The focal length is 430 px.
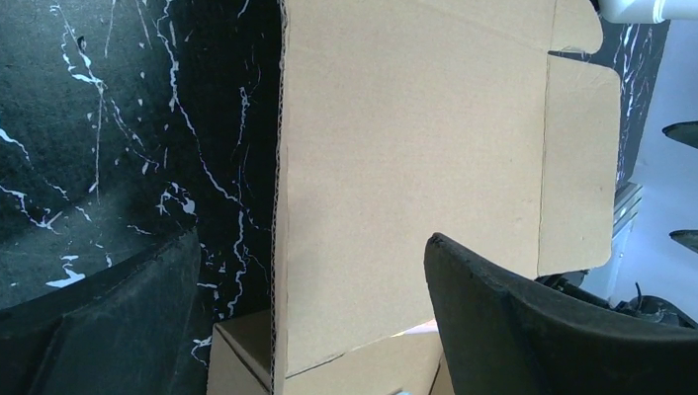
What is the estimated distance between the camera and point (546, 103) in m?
0.345

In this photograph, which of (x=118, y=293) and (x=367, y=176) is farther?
(x=367, y=176)

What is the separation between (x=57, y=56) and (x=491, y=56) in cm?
24.6

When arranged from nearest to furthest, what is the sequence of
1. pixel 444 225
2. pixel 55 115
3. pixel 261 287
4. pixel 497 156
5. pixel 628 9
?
pixel 55 115 → pixel 261 287 → pixel 444 225 → pixel 497 156 → pixel 628 9

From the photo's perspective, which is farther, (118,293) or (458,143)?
(458,143)

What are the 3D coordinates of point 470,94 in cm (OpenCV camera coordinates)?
(7.5, -6.4, 27.0)

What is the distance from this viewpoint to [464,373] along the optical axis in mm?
114

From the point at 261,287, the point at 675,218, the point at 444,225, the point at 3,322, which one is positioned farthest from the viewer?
the point at 675,218

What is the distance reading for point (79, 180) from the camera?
0.158 metres

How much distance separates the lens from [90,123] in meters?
0.154

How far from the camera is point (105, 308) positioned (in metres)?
0.080

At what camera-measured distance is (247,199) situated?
0.215 metres

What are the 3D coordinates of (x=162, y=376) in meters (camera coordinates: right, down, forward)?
(-0.050, 0.048, 0.112)

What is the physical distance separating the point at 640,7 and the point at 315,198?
14.66 inches

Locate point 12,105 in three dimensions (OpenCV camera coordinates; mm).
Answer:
(-115, -32, 136)

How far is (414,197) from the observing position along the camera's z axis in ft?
0.788

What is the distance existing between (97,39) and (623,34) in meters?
0.528

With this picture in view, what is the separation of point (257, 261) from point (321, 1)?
13.6 cm

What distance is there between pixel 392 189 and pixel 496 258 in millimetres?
125

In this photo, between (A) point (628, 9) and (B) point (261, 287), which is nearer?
(B) point (261, 287)

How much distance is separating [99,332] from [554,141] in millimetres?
349

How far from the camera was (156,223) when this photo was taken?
0.186 metres

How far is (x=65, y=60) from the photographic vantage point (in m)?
0.142
